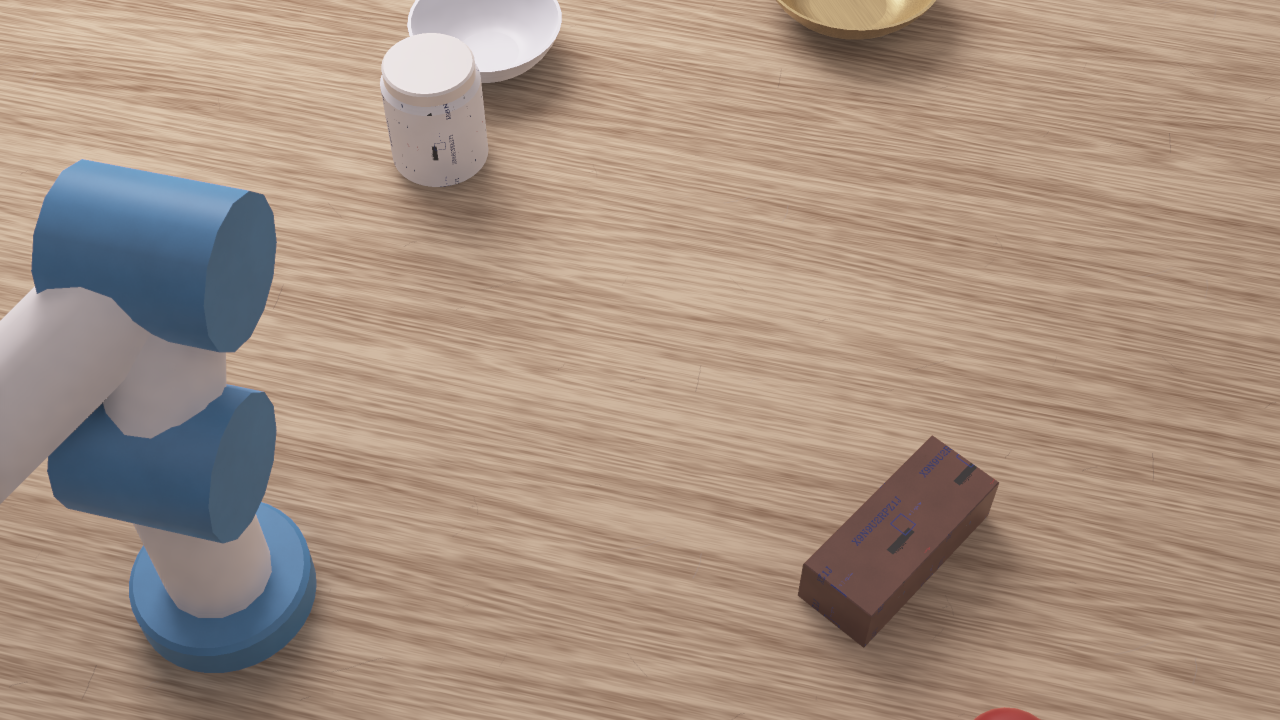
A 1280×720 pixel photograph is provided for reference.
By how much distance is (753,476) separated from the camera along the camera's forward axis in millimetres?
1204

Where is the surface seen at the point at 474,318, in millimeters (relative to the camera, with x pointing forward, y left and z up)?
(1297, 138, 34)

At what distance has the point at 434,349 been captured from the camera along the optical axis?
50.29 inches

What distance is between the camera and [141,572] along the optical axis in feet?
3.651

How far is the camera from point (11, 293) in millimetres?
1312

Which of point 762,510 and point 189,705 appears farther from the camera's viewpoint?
point 762,510

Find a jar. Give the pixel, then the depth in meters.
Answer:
(434, 109), 1.309 meters

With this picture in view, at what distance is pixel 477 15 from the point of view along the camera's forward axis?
59.34 inches

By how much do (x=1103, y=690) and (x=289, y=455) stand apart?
2.069 ft

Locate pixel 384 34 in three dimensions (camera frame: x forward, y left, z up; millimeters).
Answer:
(1507, 247, 314)

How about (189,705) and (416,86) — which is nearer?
(189,705)

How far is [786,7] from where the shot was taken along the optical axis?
1.461 m

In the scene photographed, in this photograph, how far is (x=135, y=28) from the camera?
4.958 ft

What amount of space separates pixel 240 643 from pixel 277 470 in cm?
16.8

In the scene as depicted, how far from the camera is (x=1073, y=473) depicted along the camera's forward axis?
47.49 inches

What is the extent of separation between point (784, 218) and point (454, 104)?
0.301m

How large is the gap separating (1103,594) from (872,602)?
0.187 metres

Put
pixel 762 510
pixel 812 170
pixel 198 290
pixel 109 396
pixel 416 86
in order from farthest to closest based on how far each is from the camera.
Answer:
pixel 812 170, pixel 416 86, pixel 762 510, pixel 109 396, pixel 198 290

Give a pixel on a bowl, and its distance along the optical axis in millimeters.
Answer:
(493, 31), 1504 millimeters
